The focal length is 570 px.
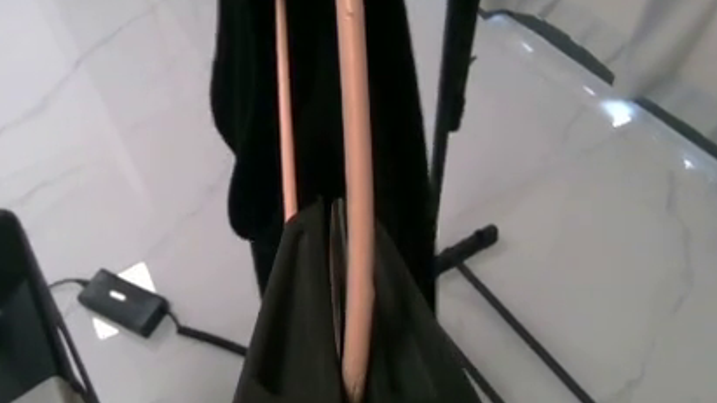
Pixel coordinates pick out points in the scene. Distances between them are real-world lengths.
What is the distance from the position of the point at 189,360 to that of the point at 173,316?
0.391ft

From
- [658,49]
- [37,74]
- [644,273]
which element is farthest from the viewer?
[37,74]

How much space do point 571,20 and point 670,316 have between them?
94.1cm

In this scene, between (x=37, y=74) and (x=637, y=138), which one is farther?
(x=37, y=74)

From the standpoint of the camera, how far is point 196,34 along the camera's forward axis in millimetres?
1955

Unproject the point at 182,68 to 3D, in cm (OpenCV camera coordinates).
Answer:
(-59.1, -44.2, 184.0)

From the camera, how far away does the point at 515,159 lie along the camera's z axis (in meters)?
1.567

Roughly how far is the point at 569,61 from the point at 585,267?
720 millimetres

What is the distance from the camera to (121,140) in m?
1.635

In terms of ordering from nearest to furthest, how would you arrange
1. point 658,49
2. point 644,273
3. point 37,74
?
1. point 644,273
2. point 658,49
3. point 37,74

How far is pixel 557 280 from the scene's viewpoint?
1.328m

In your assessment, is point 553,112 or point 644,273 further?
point 553,112

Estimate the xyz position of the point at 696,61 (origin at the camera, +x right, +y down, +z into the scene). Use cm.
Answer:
(82.1, -34.0, 152.4)

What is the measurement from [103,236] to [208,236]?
28.5cm

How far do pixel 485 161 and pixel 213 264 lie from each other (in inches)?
30.11

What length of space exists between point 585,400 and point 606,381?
6.6 cm

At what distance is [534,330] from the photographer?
1249 mm

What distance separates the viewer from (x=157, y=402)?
3.713ft

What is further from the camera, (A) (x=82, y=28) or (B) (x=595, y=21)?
(A) (x=82, y=28)

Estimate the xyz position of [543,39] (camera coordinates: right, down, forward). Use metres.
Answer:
(0.557, -0.497, 1.857)

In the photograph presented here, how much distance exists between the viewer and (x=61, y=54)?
75.24 inches

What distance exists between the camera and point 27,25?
2.038m

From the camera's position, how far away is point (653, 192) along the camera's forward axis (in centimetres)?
147.9
